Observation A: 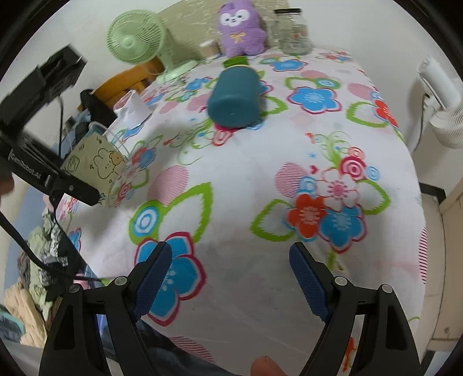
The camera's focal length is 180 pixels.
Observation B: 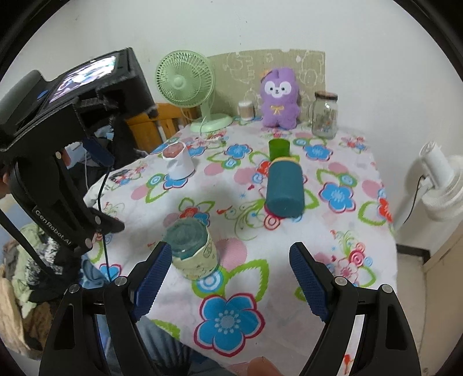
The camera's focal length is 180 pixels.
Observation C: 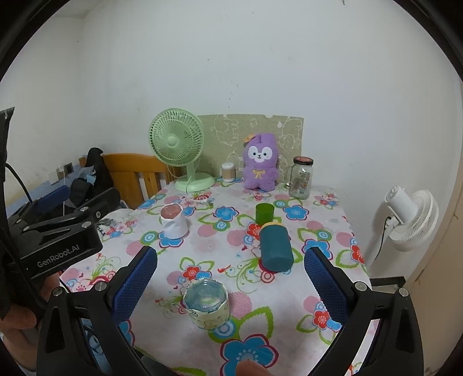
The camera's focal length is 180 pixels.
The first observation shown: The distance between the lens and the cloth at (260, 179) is 162 millimeters.
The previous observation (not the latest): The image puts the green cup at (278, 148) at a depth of 375 millimeters.
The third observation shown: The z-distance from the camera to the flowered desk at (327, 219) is 476 millimeters.
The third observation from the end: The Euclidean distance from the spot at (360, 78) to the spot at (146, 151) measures 414 millimeters.
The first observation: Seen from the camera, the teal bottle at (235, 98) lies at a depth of 173 millimeters.
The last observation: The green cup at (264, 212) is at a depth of 456 millimeters.
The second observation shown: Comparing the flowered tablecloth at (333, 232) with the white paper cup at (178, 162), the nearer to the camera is the flowered tablecloth.
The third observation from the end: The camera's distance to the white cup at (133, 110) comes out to 299 millimeters.
